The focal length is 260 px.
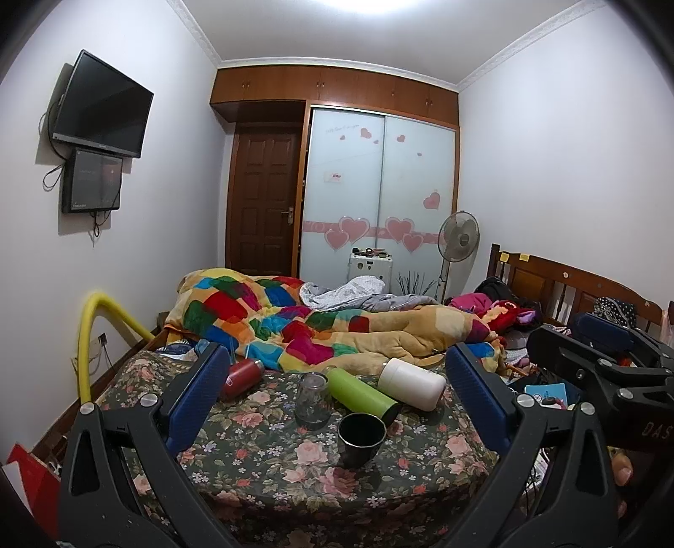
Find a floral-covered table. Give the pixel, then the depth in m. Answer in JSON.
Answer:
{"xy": [260, 468], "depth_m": 0.309}

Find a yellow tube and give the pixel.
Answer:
(84, 345)

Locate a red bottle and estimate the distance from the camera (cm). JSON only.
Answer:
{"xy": [241, 377], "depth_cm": 47.2}

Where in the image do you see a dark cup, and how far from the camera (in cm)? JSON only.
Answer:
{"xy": [361, 438], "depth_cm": 35.4}

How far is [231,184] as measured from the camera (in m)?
2.710

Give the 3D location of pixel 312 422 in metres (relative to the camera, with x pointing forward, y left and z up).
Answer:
(0.428, 0.047, -0.283)

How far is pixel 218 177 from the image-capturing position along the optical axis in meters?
2.606

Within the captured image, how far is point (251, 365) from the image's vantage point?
507mm

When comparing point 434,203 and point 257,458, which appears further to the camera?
point 434,203

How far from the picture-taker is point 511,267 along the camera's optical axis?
56.46 inches

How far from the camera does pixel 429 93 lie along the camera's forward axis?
2.050m

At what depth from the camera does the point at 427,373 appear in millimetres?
470

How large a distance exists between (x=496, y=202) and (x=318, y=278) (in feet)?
5.545

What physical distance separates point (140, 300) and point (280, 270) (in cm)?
175.6

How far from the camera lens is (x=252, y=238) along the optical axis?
2.873 meters

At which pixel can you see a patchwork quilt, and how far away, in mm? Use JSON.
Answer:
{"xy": [295, 320], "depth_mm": 1000}

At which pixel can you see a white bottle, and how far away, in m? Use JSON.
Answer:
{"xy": [413, 382], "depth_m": 0.463}

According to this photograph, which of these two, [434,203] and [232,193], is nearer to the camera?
[434,203]

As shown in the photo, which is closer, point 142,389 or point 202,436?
point 202,436

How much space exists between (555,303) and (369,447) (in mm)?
1404

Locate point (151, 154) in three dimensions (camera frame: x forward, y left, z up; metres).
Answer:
(1.269, 1.252, 0.785)

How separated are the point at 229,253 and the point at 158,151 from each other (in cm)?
167.1

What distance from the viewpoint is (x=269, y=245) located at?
9.510 feet
